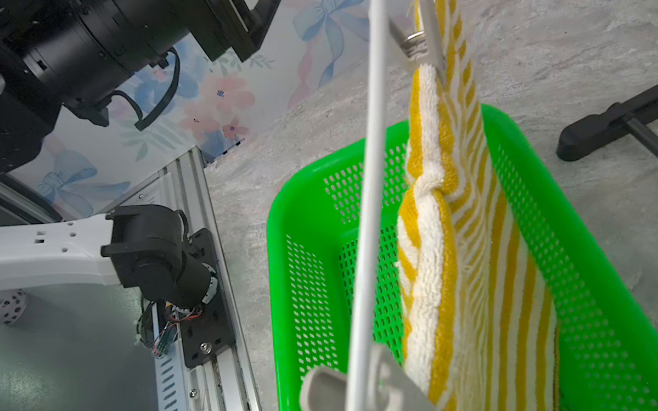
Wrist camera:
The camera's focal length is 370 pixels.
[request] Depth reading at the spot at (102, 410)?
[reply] 48.1 cm
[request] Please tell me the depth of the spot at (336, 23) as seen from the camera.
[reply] 69.7 cm
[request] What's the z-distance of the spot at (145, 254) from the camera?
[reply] 40.0 cm
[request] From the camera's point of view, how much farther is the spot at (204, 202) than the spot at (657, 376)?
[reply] 42.5 cm
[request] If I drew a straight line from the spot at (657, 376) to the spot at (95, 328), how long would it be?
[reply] 67.3 cm
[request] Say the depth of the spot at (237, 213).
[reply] 59.0 cm
